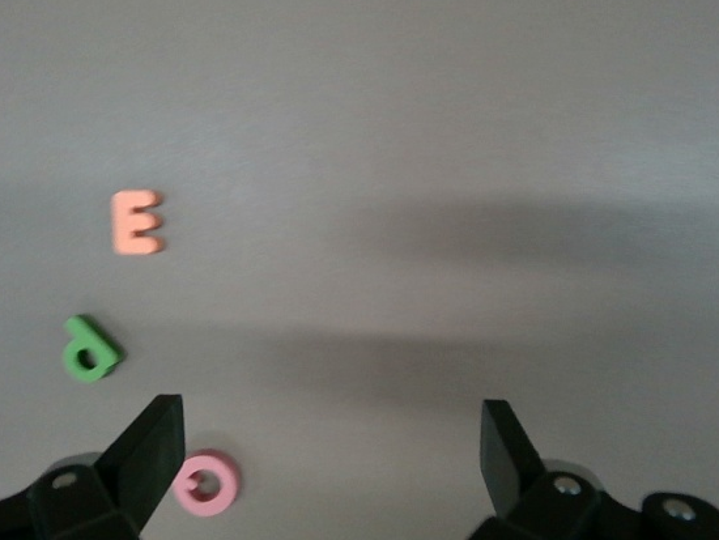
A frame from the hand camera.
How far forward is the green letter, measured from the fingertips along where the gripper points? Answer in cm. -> 10.0 cm.
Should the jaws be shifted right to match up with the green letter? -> No.
